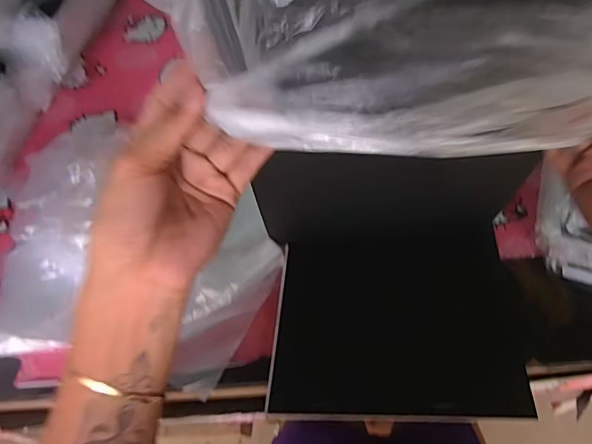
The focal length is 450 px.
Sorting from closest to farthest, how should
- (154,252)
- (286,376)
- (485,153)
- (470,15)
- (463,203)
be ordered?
1. (470,15)
2. (485,153)
3. (154,252)
4. (286,376)
5. (463,203)

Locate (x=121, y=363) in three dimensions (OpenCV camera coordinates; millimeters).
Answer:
(-95, 78, 280)

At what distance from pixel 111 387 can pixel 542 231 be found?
441 mm

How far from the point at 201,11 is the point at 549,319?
46.5 cm

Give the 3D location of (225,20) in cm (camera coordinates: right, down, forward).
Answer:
(-3.4, -10.3, 22.4)

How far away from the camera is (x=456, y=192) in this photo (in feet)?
1.790

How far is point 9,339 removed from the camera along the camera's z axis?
19.69 inches

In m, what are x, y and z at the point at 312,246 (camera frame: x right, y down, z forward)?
(0.025, 0.028, 0.557)

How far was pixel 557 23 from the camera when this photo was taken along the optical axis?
183mm

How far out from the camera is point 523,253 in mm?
519

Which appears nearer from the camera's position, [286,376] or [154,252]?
[154,252]

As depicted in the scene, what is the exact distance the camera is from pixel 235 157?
29.9 centimetres

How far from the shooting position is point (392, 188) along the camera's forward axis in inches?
22.57

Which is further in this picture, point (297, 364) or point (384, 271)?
point (384, 271)

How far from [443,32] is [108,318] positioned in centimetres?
23.3

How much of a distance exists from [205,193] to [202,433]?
1.064m

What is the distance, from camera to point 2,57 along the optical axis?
25.33 inches

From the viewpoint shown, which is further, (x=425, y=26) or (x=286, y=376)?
(x=286, y=376)

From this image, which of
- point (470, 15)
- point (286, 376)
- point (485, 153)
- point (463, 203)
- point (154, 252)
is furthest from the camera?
point (463, 203)

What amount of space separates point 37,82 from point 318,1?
2.038 ft

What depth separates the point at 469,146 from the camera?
226mm

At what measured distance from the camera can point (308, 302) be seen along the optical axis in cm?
52.2

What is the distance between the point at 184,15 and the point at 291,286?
0.350 m
